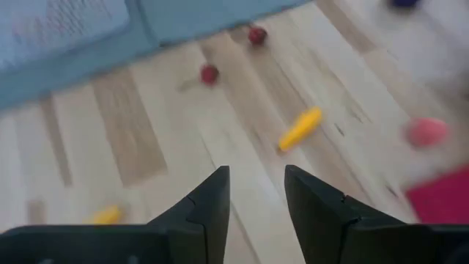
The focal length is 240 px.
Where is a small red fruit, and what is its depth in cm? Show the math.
Position in the image: (258, 33)
Endpoints: (248, 35), (267, 35)
Size in pixels = 267 - 248 = 19 px
Actual size ~ 2.3 cm
Distance from the camera = focal length * actual size / size in pixels = 240 * 2.3 / 19 = 29.1 cm
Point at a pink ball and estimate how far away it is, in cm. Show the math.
Position in the image: (427, 132)
Endpoints: (427, 118), (427, 145)
Size in pixels = 145 - 118 = 27 px
Actual size ~ 2.9 cm
Distance from the camera = focal length * actual size / size in pixels = 240 * 2.9 / 27 = 25.8 cm
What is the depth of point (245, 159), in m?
0.243
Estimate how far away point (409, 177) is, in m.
0.238
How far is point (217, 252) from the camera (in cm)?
7.4
